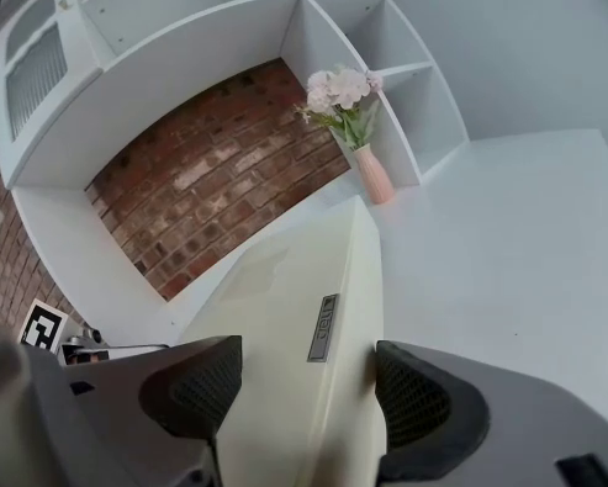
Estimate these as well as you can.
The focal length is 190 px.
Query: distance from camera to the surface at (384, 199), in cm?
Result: Roughly 39.6 centimeters from the viewpoint.
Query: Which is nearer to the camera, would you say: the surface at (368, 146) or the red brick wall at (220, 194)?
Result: That would be the surface at (368, 146).
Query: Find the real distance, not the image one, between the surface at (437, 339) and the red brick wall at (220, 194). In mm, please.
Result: Best guess: 601 millimeters.
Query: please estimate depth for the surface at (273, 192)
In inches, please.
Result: 23.2 inches, roughly.
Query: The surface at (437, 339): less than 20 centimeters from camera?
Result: yes
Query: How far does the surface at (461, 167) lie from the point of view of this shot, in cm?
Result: Looks like 32.8 centimeters.
